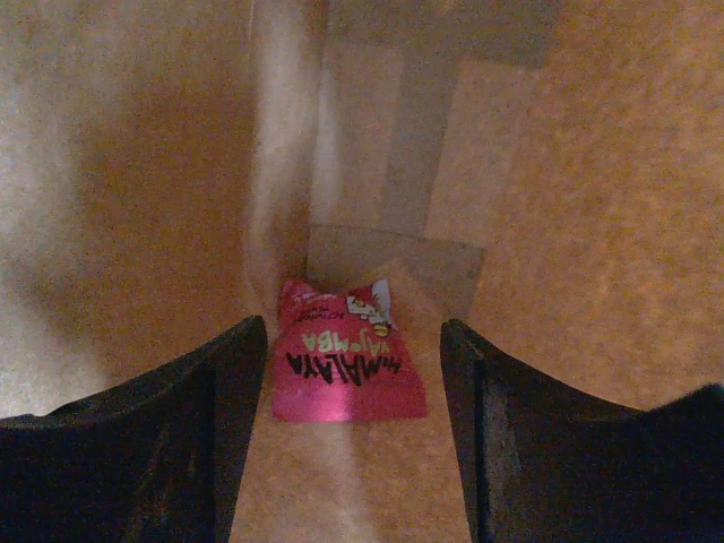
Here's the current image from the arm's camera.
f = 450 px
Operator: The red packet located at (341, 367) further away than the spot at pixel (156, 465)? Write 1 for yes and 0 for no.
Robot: 1
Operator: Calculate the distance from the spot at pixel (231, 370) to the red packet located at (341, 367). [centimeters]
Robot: 14.8cm
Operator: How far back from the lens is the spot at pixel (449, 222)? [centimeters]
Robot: 28.3cm
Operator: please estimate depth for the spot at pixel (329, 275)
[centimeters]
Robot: 31.3cm
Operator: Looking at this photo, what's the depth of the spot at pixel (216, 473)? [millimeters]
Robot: 94mm
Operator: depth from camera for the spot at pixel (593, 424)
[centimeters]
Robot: 4.7cm
